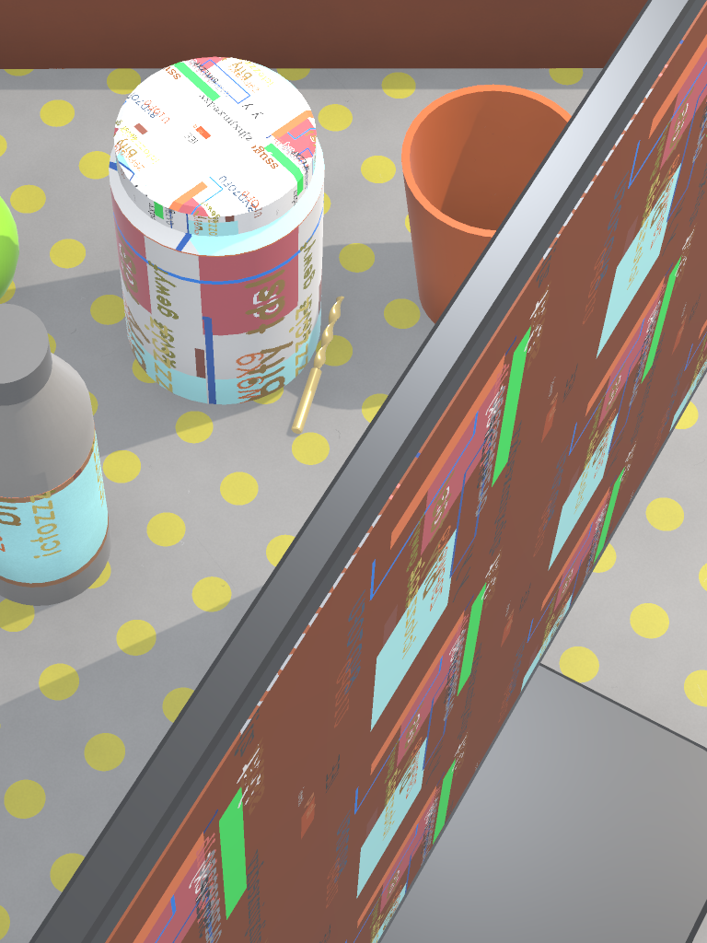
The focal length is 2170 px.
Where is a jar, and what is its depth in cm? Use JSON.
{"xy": [219, 228], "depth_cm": 73.0}
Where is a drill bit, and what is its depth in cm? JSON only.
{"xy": [316, 370], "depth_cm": 83.2}
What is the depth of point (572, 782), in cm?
74.5
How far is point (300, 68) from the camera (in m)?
0.912
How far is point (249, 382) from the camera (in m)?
0.811
